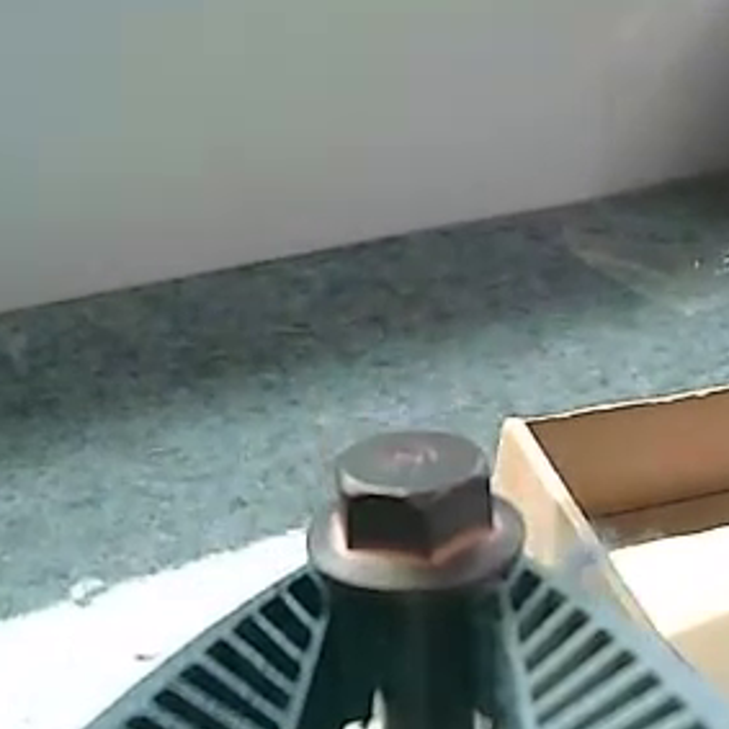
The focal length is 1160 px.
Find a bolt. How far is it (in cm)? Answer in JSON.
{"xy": [413, 501], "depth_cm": 9.8}
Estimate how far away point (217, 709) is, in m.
0.103
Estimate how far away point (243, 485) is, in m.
0.407
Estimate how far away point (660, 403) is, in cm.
38.5
